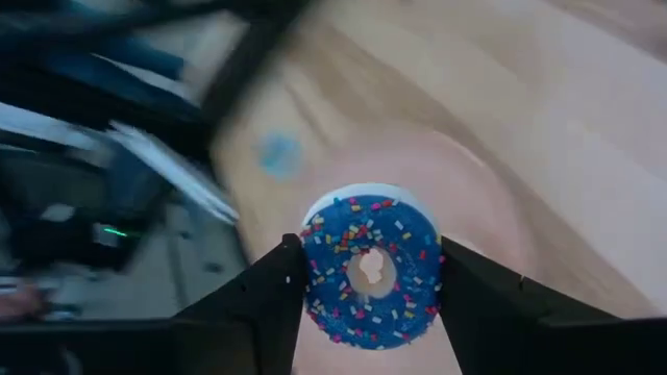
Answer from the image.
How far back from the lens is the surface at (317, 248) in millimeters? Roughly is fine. Approx. 96 millimeters
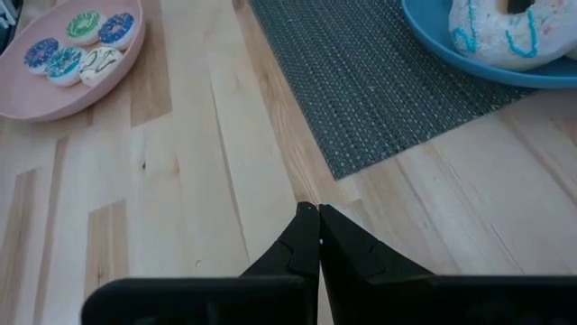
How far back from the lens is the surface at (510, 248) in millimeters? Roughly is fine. Approx. 167 millimeters
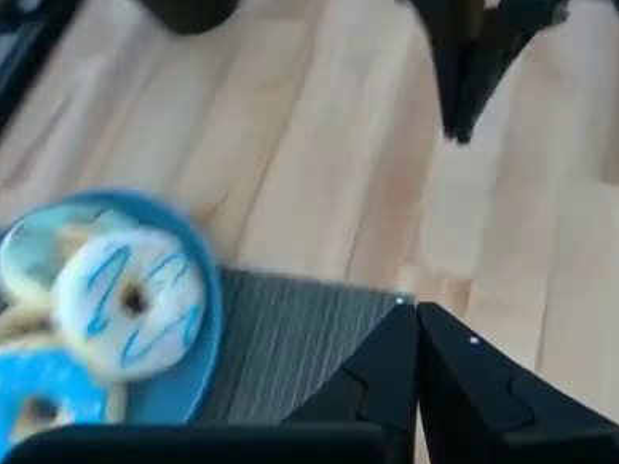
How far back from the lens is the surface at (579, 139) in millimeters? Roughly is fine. Approx. 329 millimeters
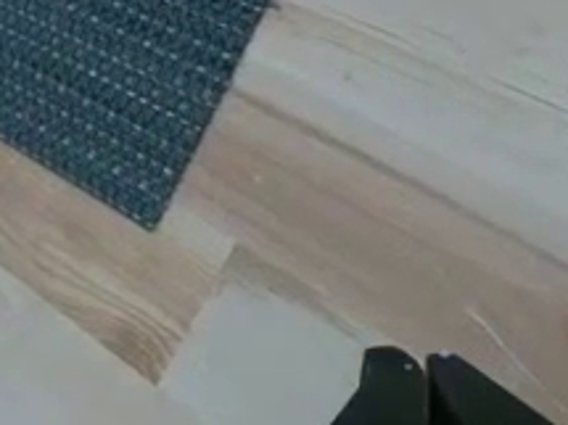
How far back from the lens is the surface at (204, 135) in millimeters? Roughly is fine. Approx. 229 millimeters
